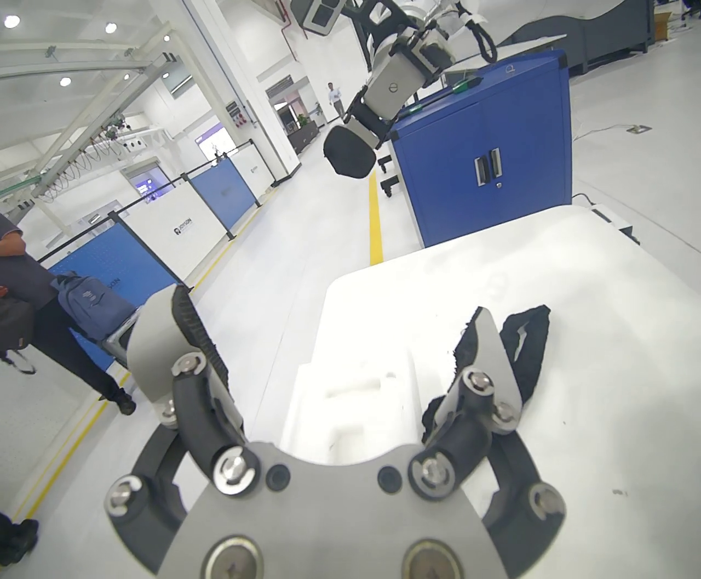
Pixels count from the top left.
Input: I'm wondering how far the blue cabinet seen at (482, 158) is from the tray seen at (350, 395). [feet] No need to be exact.
Output: 3
Input: Please give distance of point (84, 278) from point (90, 455). [feet] No need to be exact.
Output: 4
Input: From where this photo was taken, how far away is point (122, 89) in feet? No need to be exact.
Output: 16
Input: Work out which of the tray seen at (350, 395) and the blue cabinet seen at (482, 158) is closer to the camera.
Output: tray
Input: How far back from the lens is point (114, 263) in feet? No need to be exact.
Output: 9
Input: Tell me the distance from the camera to point (90, 455). [feet] No need to be exact.
Output: 6
